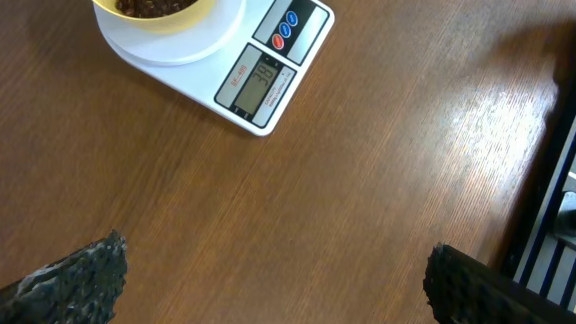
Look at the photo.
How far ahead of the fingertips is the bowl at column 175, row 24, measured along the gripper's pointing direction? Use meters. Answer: 0.214 m
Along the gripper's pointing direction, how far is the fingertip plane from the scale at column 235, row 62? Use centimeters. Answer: 24.3 cm
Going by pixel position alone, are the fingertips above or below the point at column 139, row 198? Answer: below
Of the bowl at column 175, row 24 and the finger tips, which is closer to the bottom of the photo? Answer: the finger tips
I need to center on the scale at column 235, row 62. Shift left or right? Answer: left
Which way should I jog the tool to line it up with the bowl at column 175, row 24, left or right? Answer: left
